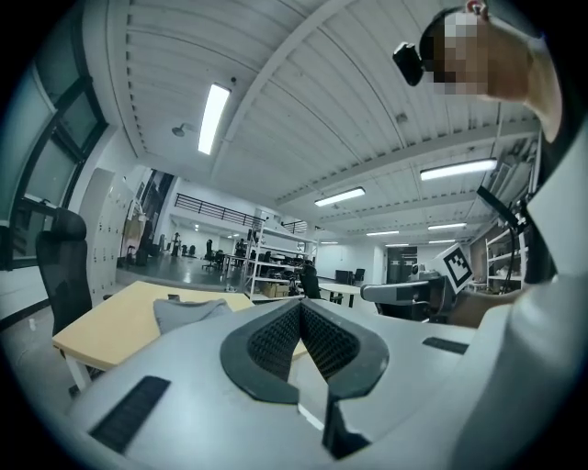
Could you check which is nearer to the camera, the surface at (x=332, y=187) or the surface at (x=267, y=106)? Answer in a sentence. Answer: The surface at (x=267, y=106) is the nearer one.
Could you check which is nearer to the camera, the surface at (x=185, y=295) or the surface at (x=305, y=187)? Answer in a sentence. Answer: The surface at (x=185, y=295) is the nearer one.
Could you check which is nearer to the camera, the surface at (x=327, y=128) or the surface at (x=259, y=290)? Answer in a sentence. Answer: The surface at (x=327, y=128) is the nearer one.
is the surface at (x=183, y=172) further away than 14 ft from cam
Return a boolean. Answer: False
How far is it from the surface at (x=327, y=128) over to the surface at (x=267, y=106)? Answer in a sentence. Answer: I'd say 2.6 ft.
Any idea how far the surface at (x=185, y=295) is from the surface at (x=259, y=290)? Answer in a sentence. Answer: My estimate is 8.9 ft.
